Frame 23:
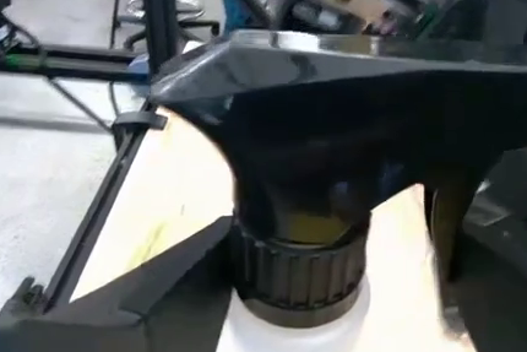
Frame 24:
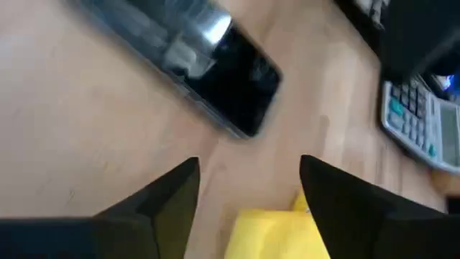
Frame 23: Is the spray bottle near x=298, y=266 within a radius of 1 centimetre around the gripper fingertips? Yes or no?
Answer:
no
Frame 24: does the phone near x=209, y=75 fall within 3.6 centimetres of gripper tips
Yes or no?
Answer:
no
